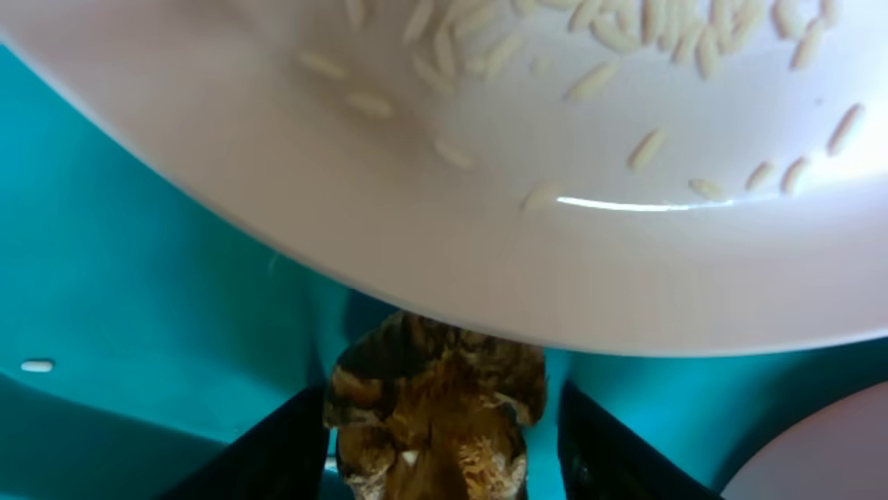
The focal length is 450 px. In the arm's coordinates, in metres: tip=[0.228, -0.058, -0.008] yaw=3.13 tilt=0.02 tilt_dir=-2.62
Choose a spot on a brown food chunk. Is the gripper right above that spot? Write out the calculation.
Brown food chunk: pixel (437, 409)
Spot straight below the gripper: (441, 405)
Gap right in the picture ≈ -0.001 m
Gap up in the picture ≈ 0.015 m
Picture right, in the arm's axes = (cos(yaw), sin(yaw)) = (cos(3.13), sin(3.13)) = (-1.000, 0.012)
Picture up, in the arm's axes = (-sin(yaw), cos(yaw)) = (-0.012, -1.000)
Move = gap right × picture right + gap up × picture up = -0.001 × (-1.000, 0.012) + 0.015 × (-0.012, -1.000) = (0.001, -0.015) m
Target = tip + move = (0.228, -0.058) + (0.001, -0.015) = (0.229, -0.073) m
Distance to move = √(0.001² + (-0.015)²) = 0.015 m
Lined up (within 0.02 m)? 0.015 < 0.02, so yes
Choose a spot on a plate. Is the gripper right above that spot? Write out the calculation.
Plate: pixel (557, 250)
Spot straight below the gripper: (441, 405)
Gap right in the picture ≈ 0.017 m
Gap up in the picture ≈ 0.043 m
Picture right, in the arm's axes = (cos(yaw), sin(yaw)) = (cos(3.13), sin(3.13)) = (-1.000, 0.012)
Picture up, in the arm's axes = (-sin(yaw), cos(yaw)) = (-0.012, -1.000)
Move = gap right × picture right + gap up × picture up = 0.017 × (-1.000, 0.012) + 0.043 × (-0.012, -1.000) = (-0.018, -0.043) m
Target = tip + move = (0.228, -0.058) + (-0.018, -0.043) = (0.210, -0.101) m
Distance to move = √((-0.018)² + (-0.043)²) = 0.047 m
Lined up (within 0.02 m)? 0.047 ≥ 0.02, so no
